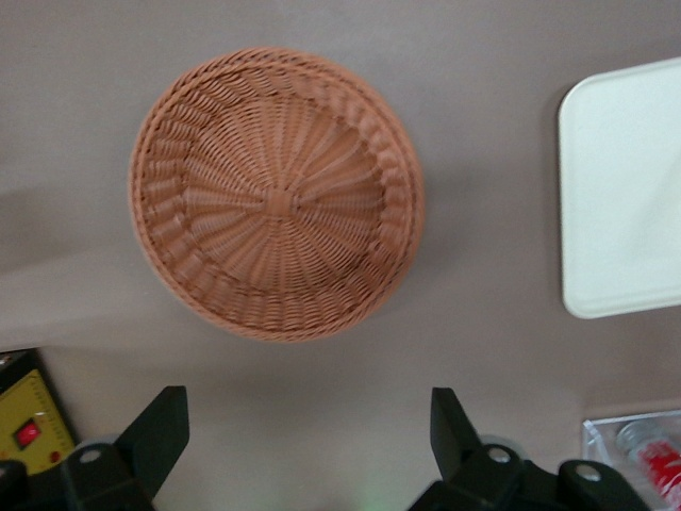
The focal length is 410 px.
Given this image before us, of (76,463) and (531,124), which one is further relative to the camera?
(531,124)

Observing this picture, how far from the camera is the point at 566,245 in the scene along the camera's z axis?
18.17 inches

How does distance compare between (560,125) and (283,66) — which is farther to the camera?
(560,125)

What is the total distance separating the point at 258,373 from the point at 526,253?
362mm

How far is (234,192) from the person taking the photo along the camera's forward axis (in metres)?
0.445

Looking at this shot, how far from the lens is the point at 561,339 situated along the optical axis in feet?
1.657

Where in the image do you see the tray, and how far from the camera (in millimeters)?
(616, 191), 441 millimeters

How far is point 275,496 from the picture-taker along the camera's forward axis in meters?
0.611

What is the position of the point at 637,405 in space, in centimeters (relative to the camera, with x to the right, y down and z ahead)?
(38.3, 18.7, 53.4)

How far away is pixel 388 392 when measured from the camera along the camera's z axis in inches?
21.28

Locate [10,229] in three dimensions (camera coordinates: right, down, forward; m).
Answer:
(-0.392, -0.037, 0.482)

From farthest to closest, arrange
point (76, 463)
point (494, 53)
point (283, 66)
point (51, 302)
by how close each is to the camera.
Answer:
1. point (51, 302)
2. point (494, 53)
3. point (283, 66)
4. point (76, 463)

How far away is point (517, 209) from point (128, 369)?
20.68 inches

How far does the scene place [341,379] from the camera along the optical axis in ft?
1.761

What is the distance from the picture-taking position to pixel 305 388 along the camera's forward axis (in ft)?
1.783

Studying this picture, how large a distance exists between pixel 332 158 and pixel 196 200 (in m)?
0.156

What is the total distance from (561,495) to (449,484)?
0.097 feet

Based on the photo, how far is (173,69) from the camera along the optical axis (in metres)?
0.417

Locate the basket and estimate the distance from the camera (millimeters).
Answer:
(276, 191), 443 millimeters
